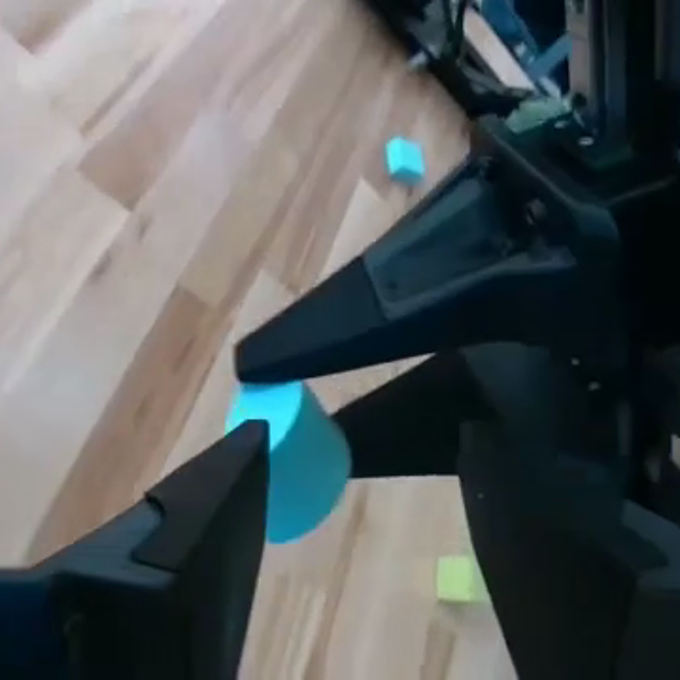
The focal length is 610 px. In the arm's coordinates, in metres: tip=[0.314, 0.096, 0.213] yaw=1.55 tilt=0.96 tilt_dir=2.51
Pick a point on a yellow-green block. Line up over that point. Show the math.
Yellow-green block: pixel (459, 578)
Spot straight below the gripper: (22, 535)
Gap right in the image ≈ 0.287 m
Gap up in the image ≈ -0.015 m
Image right, in the arm's axes = (cos(yaw), sin(yaw)) = (cos(1.55), sin(1.55)) = (0.021, 1.000)
Image up, in the arm's axes = (-sin(yaw), cos(yaw)) = (-1.000, 0.021)
Move = gap right × image right + gap up × image up = 0.287 × (0.021, 1.000) + (-0.015) × (-1.000, 0.021) = (0.021, 0.287) m
Goal = tip + move = (0.314, 0.096) + (0.021, 0.287) = (0.335, 0.383) m
Length of the move = √(0.021² + 0.287²) = 0.288 m
Lined up already (within 0.02 m)? 0.288 ≥ 0.02, so no
